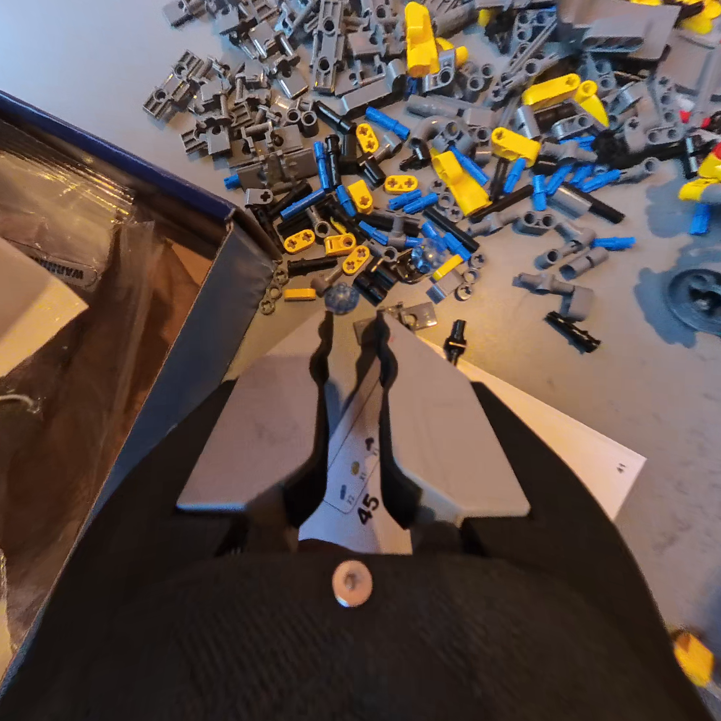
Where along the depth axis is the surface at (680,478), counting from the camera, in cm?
Roughly 15.4 cm.

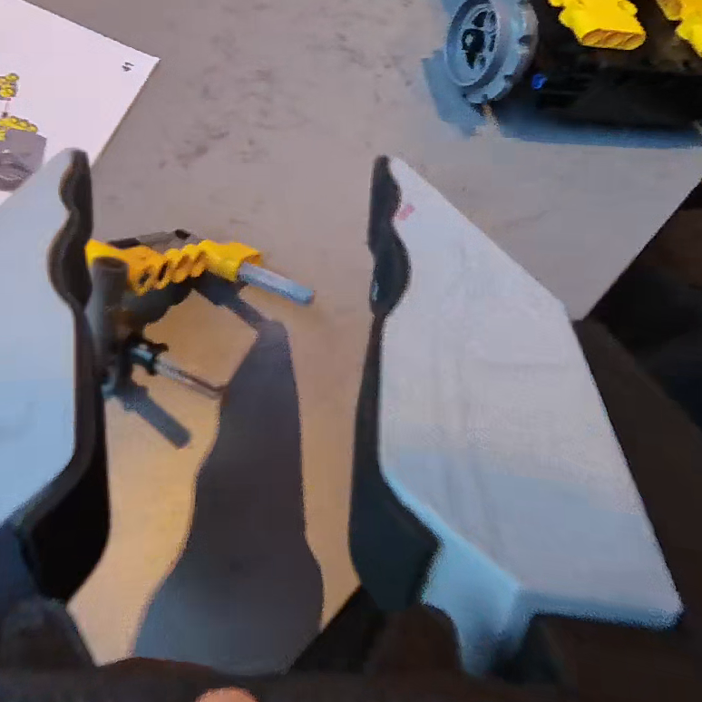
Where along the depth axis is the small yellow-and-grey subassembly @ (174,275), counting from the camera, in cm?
Roughly 16.4 cm.

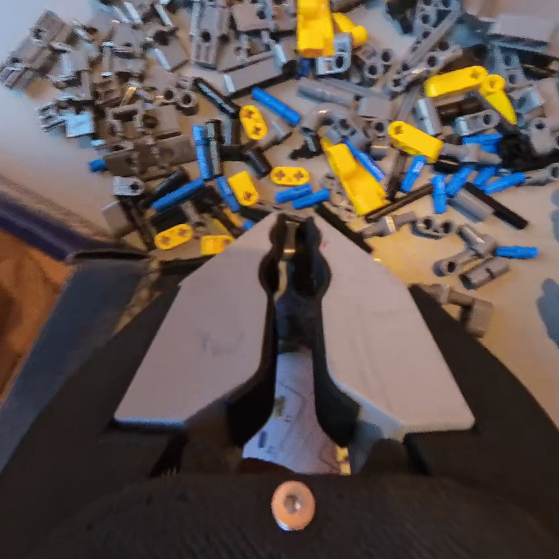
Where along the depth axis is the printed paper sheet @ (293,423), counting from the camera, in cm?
Roughly 15.9 cm.

